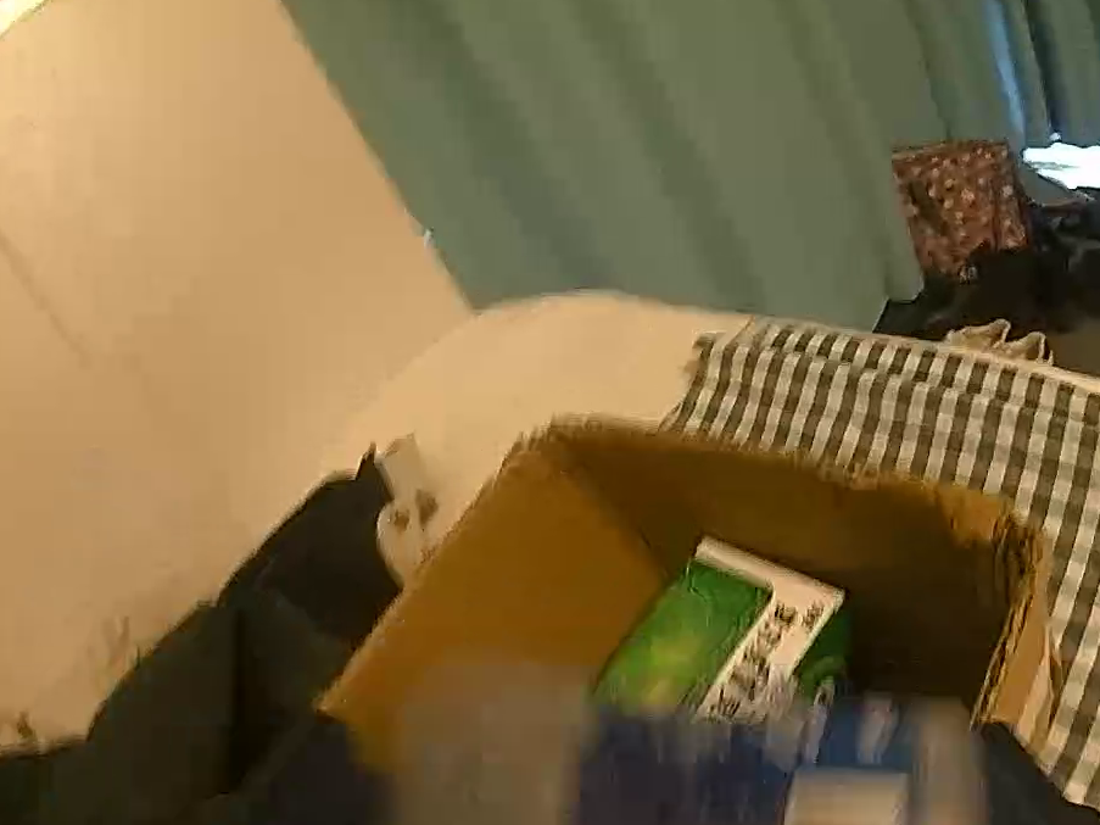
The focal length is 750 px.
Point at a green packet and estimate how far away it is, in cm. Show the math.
Location: (742, 639)
Edges: (645, 615), (833, 690)
Size in the image = √((833 - 645)² + (690 - 615)²) = 202 px
True size ≈ 8.0 cm
Distance from the camera = focal length · true size / size in the image = 750 · 8.0 / 202 = 29.7 cm
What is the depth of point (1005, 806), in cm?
8.5
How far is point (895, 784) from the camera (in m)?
0.085
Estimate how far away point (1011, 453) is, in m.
0.347
